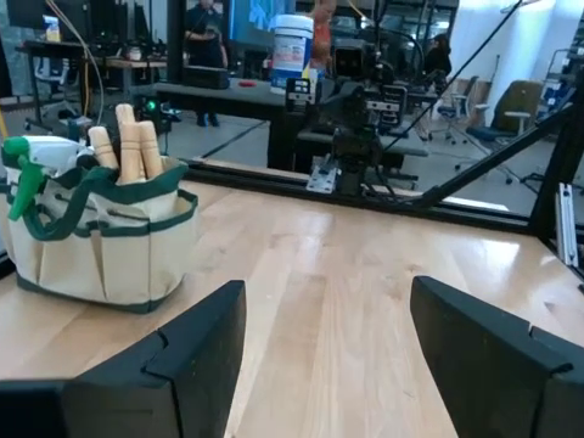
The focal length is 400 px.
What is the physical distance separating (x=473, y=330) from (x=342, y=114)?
0.52 meters

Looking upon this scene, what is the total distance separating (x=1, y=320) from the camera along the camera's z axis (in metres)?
0.36

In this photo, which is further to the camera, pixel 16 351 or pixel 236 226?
pixel 236 226

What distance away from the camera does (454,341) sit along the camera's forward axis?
0.08m

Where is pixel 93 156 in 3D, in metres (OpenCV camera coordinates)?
(-0.190, -0.060, 0.374)

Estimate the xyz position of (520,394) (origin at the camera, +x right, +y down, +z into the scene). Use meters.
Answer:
(0.037, 0.028, 0.063)

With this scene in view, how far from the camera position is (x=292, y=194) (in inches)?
30.41

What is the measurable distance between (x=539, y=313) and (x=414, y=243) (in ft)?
0.66

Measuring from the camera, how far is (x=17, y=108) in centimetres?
472.2

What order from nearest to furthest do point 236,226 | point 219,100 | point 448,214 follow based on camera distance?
point 236,226
point 448,214
point 219,100

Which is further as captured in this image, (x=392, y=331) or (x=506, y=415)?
(x=392, y=331)

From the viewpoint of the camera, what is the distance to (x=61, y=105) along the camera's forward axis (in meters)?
4.41

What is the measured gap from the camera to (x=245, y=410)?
302 millimetres

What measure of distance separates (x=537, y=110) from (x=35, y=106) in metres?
5.24

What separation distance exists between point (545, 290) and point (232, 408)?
460 mm

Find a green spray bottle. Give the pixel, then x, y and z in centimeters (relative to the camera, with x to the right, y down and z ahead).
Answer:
(37, 156), at (-22.4, -5.5, 34.2)

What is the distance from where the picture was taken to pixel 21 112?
15.286 ft

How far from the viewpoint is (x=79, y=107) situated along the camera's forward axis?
14.539 feet
